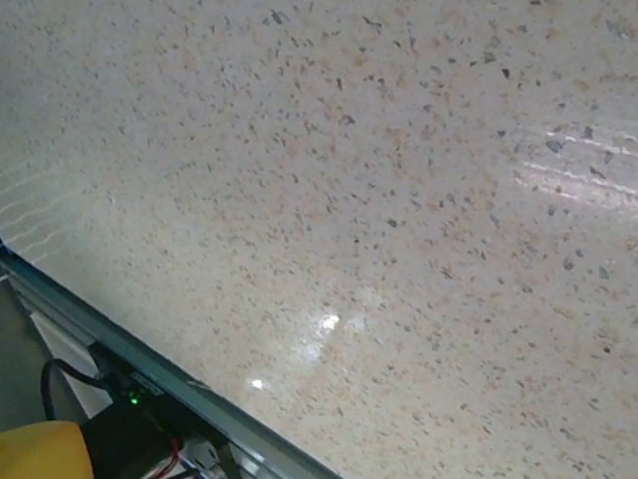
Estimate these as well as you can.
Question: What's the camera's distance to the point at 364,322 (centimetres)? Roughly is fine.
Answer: about 25 centimetres

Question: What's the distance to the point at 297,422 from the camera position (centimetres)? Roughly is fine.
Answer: about 36 centimetres

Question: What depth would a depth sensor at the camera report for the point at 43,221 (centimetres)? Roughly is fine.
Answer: about 53 centimetres

